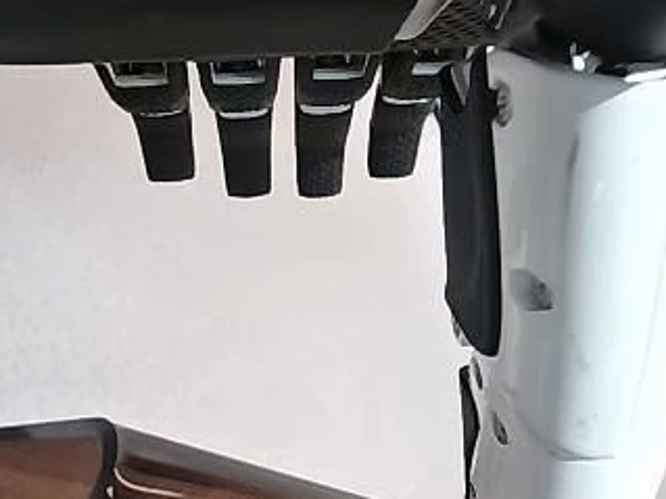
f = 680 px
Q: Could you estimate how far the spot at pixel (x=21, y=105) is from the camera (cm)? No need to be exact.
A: 74 cm.
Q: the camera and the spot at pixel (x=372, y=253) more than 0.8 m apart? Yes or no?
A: Yes.
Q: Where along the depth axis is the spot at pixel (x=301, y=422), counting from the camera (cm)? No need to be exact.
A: 92 cm.
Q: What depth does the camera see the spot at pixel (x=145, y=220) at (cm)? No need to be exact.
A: 83 cm.
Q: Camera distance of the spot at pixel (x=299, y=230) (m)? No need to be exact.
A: 1.04 m.
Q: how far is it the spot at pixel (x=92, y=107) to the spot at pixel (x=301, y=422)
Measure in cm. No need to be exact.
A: 50 cm.
